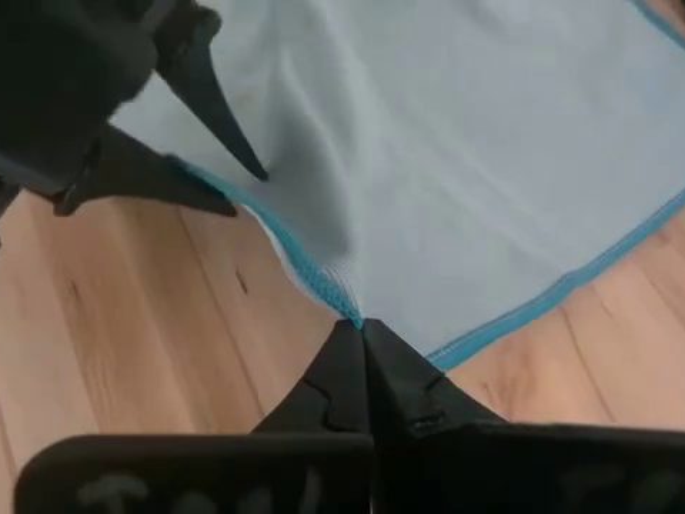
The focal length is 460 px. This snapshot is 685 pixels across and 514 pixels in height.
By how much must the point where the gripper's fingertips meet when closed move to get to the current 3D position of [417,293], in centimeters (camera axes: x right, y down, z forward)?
(3.6, -0.1, 13.3)

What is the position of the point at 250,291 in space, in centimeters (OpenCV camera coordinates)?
(-4.9, 1.8, 24.0)

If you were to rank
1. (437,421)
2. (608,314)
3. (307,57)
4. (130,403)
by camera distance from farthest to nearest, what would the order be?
(307,57), (608,314), (130,403), (437,421)

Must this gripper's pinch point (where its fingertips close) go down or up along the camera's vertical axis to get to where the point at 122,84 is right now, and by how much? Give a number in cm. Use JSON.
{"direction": "up", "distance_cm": 6.1}

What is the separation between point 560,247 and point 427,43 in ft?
0.47

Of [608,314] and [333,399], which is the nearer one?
[333,399]

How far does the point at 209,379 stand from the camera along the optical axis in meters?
0.23

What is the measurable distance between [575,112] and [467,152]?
68 millimetres

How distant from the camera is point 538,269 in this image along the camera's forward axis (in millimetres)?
248

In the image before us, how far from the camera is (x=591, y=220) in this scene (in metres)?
0.26

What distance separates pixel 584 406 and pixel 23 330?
0.937ft

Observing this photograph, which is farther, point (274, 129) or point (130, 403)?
point (274, 129)

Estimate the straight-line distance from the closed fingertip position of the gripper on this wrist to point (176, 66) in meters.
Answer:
0.11

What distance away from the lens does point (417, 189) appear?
0.845 ft

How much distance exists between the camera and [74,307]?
0.767 ft

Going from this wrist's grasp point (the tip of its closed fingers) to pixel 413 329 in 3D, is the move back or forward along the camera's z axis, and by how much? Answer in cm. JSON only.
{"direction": "forward", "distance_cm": 12.8}

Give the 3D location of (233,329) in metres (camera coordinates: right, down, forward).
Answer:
(-0.056, 0.037, 0.234)

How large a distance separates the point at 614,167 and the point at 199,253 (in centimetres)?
23.1

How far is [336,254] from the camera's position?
0.23 metres

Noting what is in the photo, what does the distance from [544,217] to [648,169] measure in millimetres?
66

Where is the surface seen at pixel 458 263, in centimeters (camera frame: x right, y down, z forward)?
(6.0, 0.3, 24.7)

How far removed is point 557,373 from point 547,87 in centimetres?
16.1

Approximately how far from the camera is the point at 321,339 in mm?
234

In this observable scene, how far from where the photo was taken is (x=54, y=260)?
240 millimetres

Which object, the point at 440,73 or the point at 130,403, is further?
the point at 440,73

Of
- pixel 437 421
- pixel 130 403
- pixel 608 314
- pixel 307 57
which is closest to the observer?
pixel 437 421

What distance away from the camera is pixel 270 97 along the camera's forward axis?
260mm
